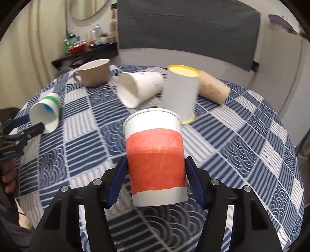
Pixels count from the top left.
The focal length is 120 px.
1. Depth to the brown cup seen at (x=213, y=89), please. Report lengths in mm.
about 246 millimeters
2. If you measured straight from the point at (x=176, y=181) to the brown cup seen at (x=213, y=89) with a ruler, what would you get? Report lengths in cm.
about 24 centimeters
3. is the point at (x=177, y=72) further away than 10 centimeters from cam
yes
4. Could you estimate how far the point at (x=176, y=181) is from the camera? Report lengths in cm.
about 9 centimeters
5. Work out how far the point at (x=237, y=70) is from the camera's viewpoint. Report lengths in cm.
about 72 centimeters
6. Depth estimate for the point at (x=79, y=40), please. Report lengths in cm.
about 77 centimeters
